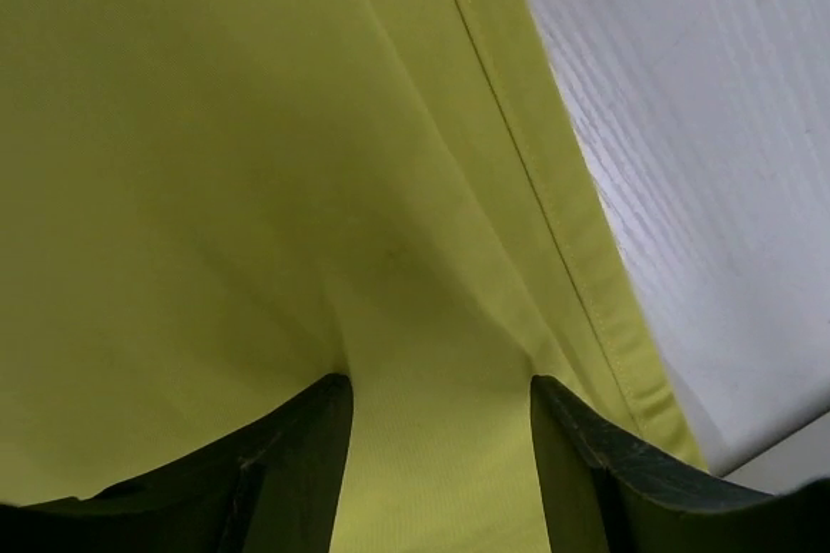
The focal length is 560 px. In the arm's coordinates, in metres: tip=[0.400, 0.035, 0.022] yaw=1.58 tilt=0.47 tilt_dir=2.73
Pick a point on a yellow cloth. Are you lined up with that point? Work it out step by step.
Yellow cloth: at (214, 188)
Going straight down, the gripper lands at: (436, 377)
Error right in the picture ≈ -0.049 m
Error up in the picture ≈ 0.054 m
Picture right, in the arm's axes = (cos(yaw), sin(yaw)) = (cos(1.58), sin(1.58)) = (-0.009, 1.000)
Picture up, in the arm's axes = (-sin(yaw), cos(yaw)) = (-1.000, -0.009)
Move = error right * picture right + error up * picture up = -0.049 * (-0.009, 1.000) + 0.054 * (-1.000, -0.009) = (-0.054, -0.049) m
Target = tip + move = (0.400, 0.035) + (-0.054, -0.049) = (0.346, -0.014) m
Distance to move = sqrt((-0.054)^2 + (-0.049)^2) = 0.073 m
Lined up (within 0.02 m)? 0.073 >= 0.02, so no
